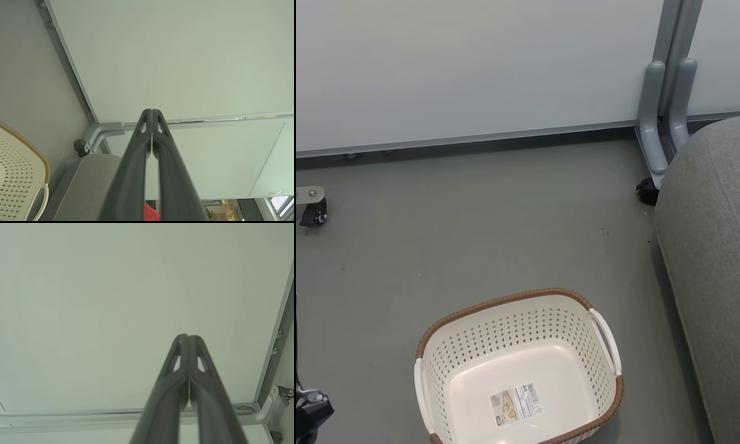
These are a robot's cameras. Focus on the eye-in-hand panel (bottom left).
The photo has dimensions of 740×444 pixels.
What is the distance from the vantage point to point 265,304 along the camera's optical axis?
78.1 cm

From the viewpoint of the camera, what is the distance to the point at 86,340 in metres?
0.91

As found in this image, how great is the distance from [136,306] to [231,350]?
0.41m

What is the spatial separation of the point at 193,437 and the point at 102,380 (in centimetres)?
43.3

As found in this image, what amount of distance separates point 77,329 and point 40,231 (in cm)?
34.0

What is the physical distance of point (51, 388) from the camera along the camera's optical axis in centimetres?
105.1

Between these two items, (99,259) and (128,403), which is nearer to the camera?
(99,259)

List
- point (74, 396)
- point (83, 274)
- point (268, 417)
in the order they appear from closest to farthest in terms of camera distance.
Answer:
point (83, 274) → point (268, 417) → point (74, 396)

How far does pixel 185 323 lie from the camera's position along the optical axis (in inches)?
33.32

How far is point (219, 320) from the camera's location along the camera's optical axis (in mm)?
828

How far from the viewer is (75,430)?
991mm

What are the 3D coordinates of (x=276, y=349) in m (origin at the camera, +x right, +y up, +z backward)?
(0.553, -0.072, -0.936)

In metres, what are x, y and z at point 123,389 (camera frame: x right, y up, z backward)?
(-0.099, -0.242, -1.043)

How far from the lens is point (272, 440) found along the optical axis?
0.87m

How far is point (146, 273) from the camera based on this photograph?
2.472ft

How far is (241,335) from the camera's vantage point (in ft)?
2.82

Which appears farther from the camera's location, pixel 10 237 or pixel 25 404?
pixel 25 404

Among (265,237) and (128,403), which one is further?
(128,403)

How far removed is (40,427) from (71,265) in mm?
688

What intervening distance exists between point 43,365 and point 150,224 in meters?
0.68

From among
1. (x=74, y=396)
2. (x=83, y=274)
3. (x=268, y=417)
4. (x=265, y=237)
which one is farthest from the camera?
(x=74, y=396)

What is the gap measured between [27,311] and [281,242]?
2.846 feet

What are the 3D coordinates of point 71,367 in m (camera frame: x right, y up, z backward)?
(-0.295, -0.134, -0.981)
